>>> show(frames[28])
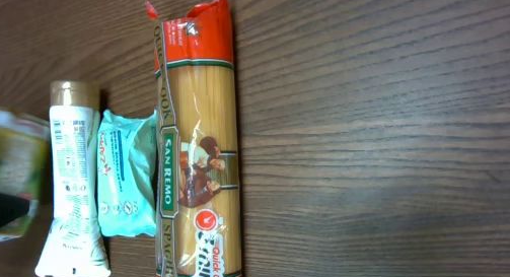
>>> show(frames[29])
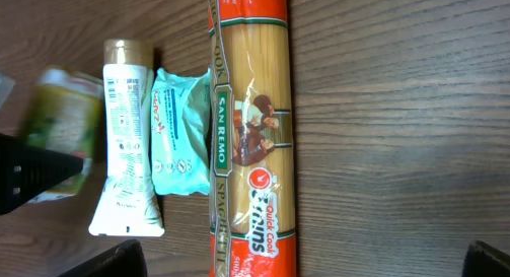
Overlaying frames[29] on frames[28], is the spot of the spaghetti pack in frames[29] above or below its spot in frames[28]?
above

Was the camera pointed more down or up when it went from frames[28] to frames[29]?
down

